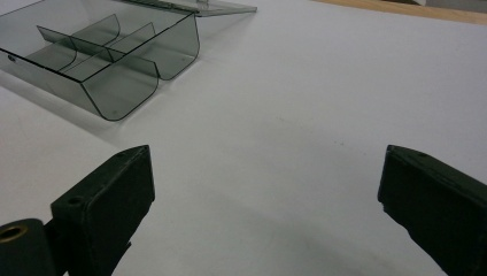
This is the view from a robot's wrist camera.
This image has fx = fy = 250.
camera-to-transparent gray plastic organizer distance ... 9.4 inches
